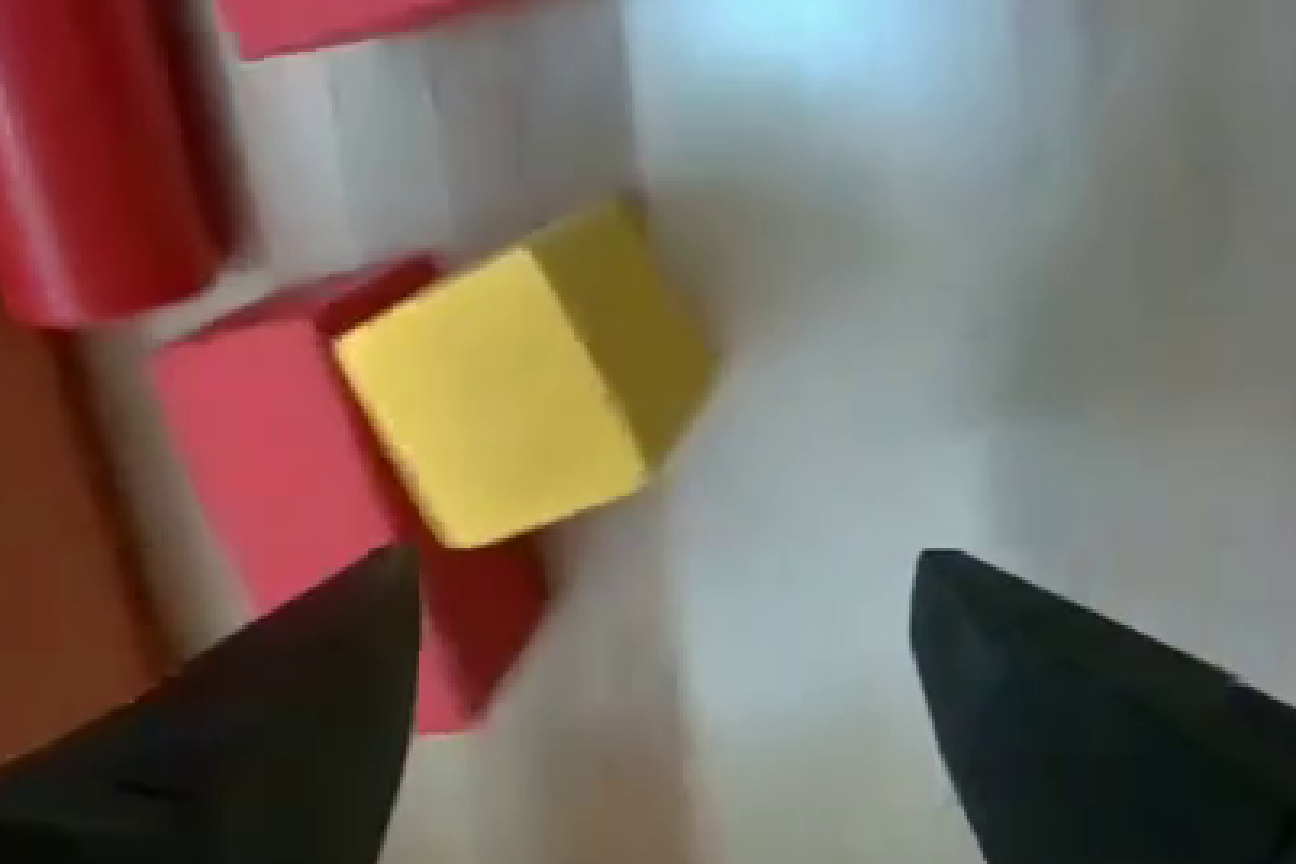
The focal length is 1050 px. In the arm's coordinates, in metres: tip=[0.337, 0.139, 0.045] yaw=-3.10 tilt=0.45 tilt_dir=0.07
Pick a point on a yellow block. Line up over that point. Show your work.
Yellow block: pixel (507, 391)
Going straight down, the gripper lands at: (784, 462)
Offset right in the image: about -0.023 m
Offset up in the image: about 0.018 m
Image right, in the arm's axes = (cos(yaw), sin(yaw)) = (cos(-3.10), sin(-3.10)) = (-0.999, -0.042)
Image up, in the arm's axes = (-sin(yaw), cos(yaw)) = (0.042, -0.999)
Move = offset right * image right + offset up * image up = -0.023 * (-0.999, -0.042) + 0.018 * (0.042, -0.999) = (0.024, -0.017) m
Goal = tip + move = (0.337, 0.139) + (0.024, -0.017) = (0.361, 0.122) m
Distance to move = sqrt(0.024^2 + (-0.017)^2) = 0.029 m
Lined up before moving (within 0.02 m)? 0.029 >= 0.02, so no
